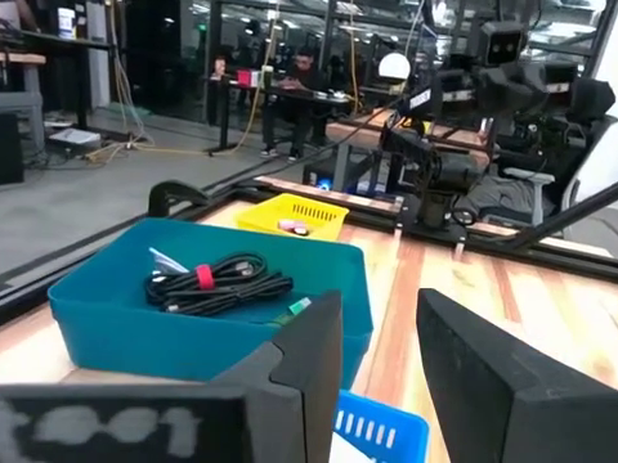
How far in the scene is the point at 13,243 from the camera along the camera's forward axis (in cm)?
242.1

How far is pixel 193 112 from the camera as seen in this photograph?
5.453m

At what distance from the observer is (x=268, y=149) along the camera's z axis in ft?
17.363

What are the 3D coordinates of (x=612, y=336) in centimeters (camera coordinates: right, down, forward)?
(38.4, 13.3, 48.9)

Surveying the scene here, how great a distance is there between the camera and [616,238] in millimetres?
3940

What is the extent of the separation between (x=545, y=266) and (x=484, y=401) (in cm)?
72.1

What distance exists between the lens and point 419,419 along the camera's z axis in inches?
10.00

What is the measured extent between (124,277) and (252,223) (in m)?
0.184

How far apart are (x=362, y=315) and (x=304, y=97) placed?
418.8 cm

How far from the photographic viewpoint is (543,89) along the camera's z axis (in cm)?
46.0

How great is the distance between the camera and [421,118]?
0.788m

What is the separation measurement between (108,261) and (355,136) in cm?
176.7

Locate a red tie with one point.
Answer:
(204, 273)

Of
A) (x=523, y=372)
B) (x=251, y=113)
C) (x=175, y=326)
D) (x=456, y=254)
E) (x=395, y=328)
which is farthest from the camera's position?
(x=251, y=113)

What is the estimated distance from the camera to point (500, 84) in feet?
1.615

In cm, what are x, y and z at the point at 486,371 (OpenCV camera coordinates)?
(2.9, 2.3, 6.4)

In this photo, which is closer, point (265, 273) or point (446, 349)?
point (446, 349)

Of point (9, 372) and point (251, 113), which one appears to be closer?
point (9, 372)
